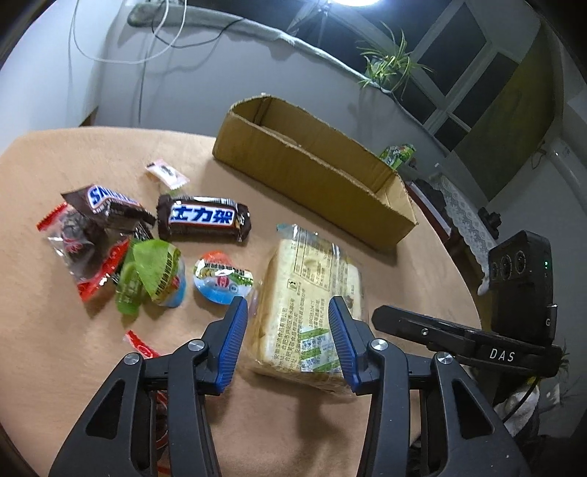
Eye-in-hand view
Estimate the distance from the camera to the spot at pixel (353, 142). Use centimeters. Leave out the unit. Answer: 34.2
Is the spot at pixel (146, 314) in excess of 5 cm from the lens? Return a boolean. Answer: True
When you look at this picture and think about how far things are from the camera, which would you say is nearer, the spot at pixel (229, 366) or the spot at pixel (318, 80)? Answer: spot at pixel (229, 366)
